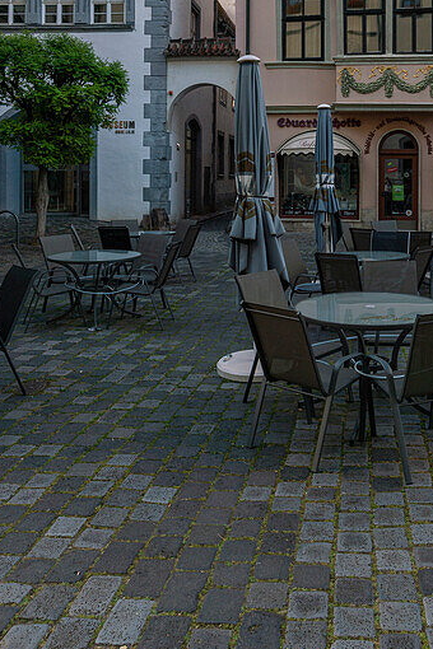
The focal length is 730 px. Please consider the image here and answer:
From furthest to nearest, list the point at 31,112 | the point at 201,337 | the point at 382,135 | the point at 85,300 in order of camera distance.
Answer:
the point at 382,135 → the point at 31,112 → the point at 85,300 → the point at 201,337

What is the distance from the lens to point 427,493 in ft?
13.8

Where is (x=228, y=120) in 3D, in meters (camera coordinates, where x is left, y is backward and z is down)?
(-0.51, -32.85, -9.48)

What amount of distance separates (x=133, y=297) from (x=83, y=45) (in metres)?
9.13

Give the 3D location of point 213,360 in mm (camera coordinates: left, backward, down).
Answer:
(15, -7130, 313)

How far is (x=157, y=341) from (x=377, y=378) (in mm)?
3575

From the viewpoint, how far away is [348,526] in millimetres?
3882

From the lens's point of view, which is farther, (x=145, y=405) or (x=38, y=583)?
(x=145, y=405)

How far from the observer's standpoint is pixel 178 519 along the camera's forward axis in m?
4.02

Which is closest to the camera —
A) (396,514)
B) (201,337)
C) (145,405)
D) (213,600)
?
(213,600)

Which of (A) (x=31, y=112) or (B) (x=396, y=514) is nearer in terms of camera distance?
(B) (x=396, y=514)

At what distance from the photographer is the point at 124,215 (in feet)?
74.4

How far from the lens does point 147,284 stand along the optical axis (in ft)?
31.2

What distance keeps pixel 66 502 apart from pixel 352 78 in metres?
18.0

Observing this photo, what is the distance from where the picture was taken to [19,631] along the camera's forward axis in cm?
318

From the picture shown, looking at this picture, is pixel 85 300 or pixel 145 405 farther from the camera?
pixel 85 300

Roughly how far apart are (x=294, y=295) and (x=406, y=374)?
4600 mm

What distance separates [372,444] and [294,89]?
58.2ft

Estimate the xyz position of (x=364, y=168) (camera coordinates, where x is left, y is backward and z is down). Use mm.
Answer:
(-4401, -20882, -4603)

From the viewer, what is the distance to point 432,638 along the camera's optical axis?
9.80 feet

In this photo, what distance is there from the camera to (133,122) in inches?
867

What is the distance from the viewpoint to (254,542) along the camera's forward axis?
3758 mm

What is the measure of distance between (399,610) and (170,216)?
66.3ft
